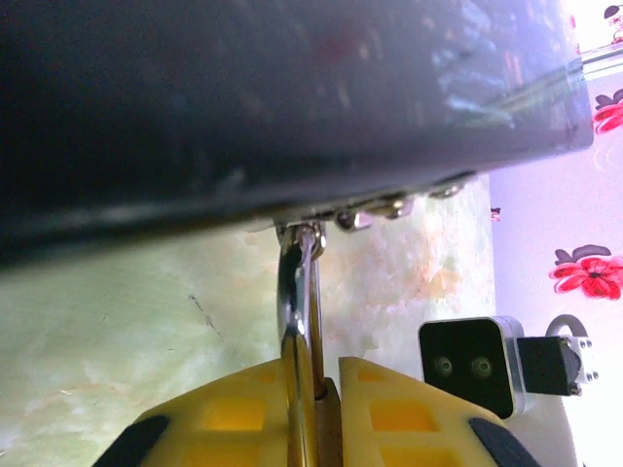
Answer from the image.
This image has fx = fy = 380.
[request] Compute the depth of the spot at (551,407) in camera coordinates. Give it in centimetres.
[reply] 15.7 centimetres or so.
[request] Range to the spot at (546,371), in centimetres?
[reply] Close to 15.7 centimetres.
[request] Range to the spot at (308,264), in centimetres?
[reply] About 6.7 centimetres.
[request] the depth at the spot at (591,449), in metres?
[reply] The depth is 0.538 metres.
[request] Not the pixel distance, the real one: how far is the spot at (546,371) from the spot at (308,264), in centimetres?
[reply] My estimate is 14.2 centimetres.
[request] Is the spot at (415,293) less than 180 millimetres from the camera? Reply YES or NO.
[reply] NO
